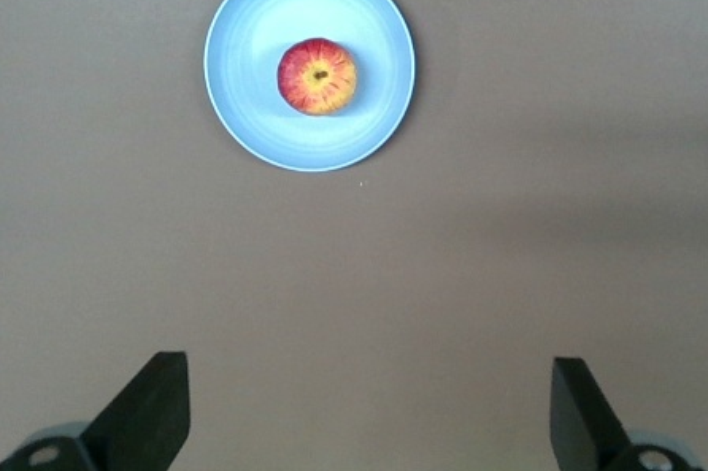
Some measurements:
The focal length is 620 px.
To aim the arm at the apple seen at (315,67), jog it 0.073 m left and 0.111 m up.
For the fingertips to be even with the apple seen at (315,67), the arm must advance 0.386 m.
